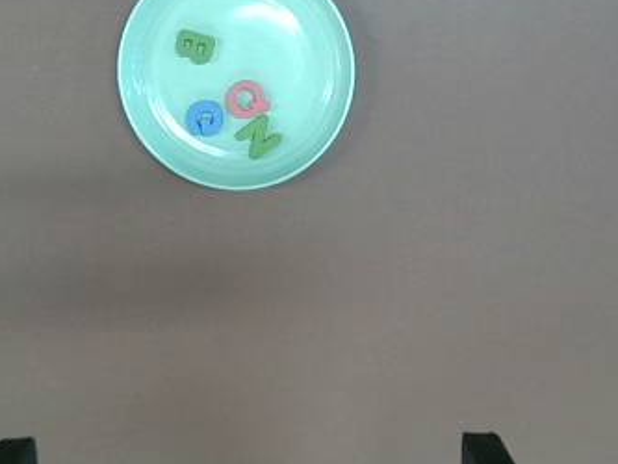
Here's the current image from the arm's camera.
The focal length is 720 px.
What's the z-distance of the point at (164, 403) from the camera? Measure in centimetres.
Around 69.5 centimetres.
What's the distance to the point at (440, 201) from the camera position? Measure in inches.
25.5 inches, roughly.
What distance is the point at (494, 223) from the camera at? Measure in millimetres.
The camera is 655 millimetres from the point at (494, 223).
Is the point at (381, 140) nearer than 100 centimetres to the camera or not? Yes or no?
Yes
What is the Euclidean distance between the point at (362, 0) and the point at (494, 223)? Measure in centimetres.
Roughly 23.1 centimetres.
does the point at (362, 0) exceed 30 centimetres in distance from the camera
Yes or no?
Yes
